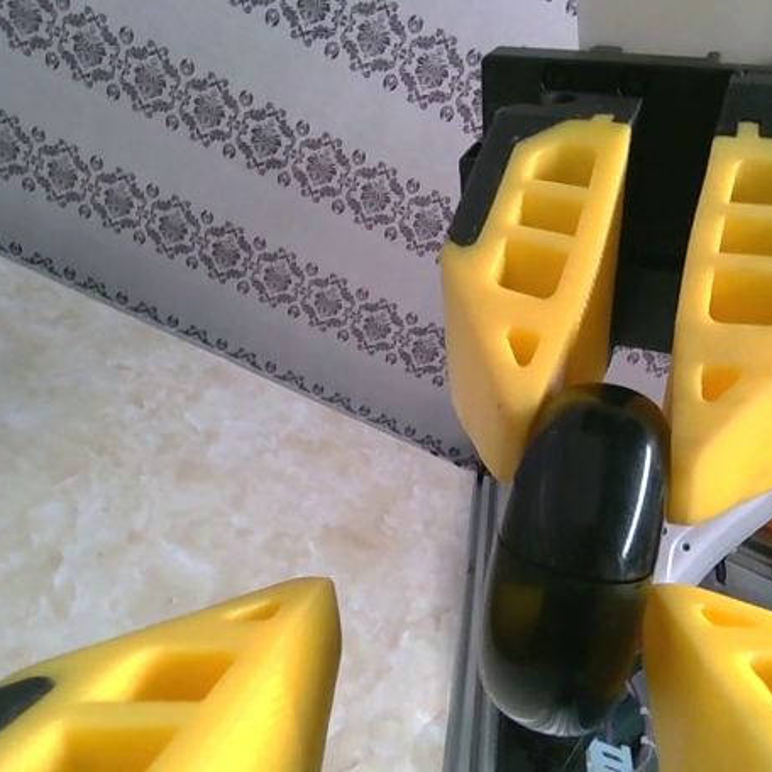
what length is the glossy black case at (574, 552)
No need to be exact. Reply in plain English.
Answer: 5 cm.
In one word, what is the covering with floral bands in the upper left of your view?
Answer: Wallpaper
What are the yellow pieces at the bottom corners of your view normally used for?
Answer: Gripping and holding objects
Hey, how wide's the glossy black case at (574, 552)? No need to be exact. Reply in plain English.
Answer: 2 cm wide.
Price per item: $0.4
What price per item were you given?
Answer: $0.4 per item
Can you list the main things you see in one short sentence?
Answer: I see yellow gripper fingers, a glossy black rounded object, a cream marbled surface and patterned wallpaper.
